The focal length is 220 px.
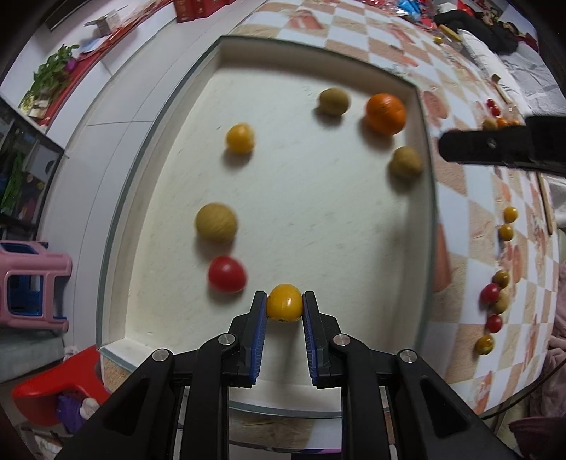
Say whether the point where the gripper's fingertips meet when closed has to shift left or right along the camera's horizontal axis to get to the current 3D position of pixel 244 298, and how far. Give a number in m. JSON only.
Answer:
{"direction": "left", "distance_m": 0.027}

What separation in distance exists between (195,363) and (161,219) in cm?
11.6

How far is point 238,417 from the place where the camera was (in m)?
0.125

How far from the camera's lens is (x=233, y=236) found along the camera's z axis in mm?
131

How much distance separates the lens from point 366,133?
0.169 meters

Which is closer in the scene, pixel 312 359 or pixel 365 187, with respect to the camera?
pixel 312 359

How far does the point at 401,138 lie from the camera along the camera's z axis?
0.175 metres

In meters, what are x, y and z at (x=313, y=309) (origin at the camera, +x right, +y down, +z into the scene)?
(0.014, 0.033, 0.101)

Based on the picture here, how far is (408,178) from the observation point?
0.154 metres

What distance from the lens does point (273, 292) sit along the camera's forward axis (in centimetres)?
12.1

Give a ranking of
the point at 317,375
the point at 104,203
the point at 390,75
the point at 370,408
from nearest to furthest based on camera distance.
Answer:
the point at 370,408 → the point at 317,375 → the point at 390,75 → the point at 104,203

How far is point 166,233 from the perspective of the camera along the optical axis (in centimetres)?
14.1

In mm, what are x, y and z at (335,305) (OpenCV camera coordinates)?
(35, 44, 144)

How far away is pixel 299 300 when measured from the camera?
0.117 metres

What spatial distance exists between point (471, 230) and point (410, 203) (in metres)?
0.094

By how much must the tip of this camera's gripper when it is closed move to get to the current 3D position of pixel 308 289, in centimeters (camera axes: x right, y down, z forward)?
(1.6, -0.3, 1.4)

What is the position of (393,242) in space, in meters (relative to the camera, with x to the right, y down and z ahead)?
(0.085, 0.000, 0.156)

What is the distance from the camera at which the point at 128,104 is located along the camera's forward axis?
0.786m

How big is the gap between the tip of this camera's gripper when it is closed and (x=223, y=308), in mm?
42

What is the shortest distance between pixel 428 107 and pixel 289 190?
227 millimetres

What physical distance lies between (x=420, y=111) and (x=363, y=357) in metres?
0.210

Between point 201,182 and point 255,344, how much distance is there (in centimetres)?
12.0

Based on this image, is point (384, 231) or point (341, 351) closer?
point (341, 351)

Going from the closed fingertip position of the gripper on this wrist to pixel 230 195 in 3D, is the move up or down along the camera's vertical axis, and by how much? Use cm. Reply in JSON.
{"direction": "up", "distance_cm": 6.8}

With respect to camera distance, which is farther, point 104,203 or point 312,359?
point 104,203

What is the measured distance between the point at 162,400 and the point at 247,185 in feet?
0.452

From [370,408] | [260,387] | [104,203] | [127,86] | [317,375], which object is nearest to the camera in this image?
[370,408]
